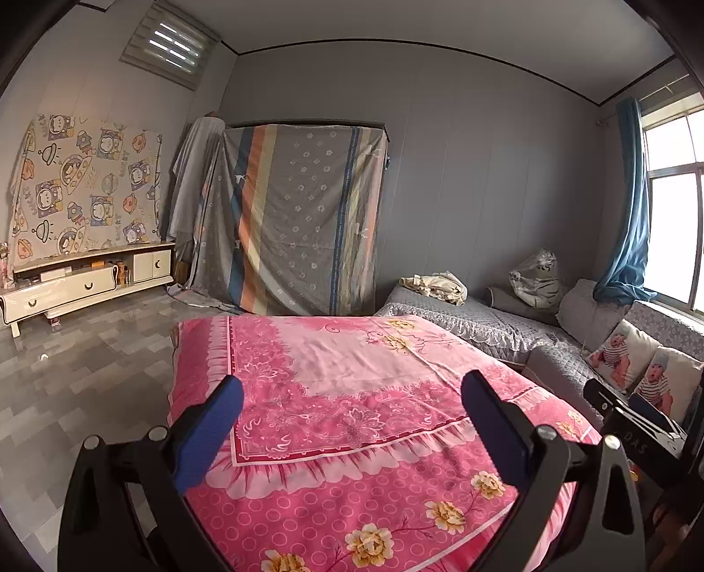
Query: Straight-line distance, pixel x=412, y=310 to pixel x=514, y=432 (m)? Number only.
Result: 1.49
Query: Is pixel x=295, y=470 nearer than 0.2m to the camera or not? (Y/N)
Result: N
Query: Need depth of pixel x=514, y=432 from the camera. In m, please. Number only.
Result: 0.07
Query: How far away from the viewer does pixel x=428, y=92 sit (m)? Number only.
Result: 2.09
Query: Say the depth of pixel x=412, y=310. In m, please. Number only.
Result: 1.52
Query: Estimate, in the real 3D scene, the distance from pixel x=289, y=129 to pixel x=196, y=118. In m, please. Number only.
Result: 1.44
